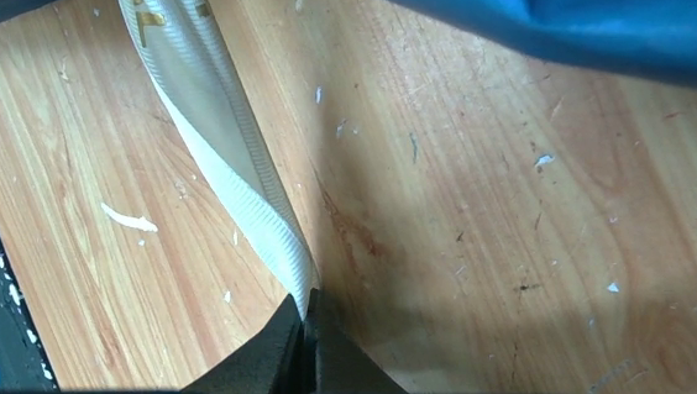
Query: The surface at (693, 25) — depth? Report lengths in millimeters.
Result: 87mm
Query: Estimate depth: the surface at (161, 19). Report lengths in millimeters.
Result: 119mm
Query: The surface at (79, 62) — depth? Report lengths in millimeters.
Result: 196mm
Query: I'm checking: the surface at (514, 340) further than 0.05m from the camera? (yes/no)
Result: Yes
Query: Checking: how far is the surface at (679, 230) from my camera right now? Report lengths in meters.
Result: 0.100m
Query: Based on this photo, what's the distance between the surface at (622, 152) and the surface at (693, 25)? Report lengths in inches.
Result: 1.0in
